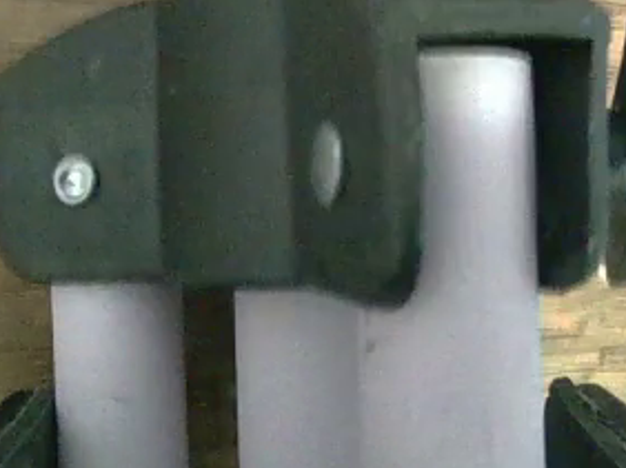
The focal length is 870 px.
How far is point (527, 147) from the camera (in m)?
0.071
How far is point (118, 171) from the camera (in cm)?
7.5
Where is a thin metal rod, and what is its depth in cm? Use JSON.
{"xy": [120, 384], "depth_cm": 8.4}
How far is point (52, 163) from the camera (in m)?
0.077
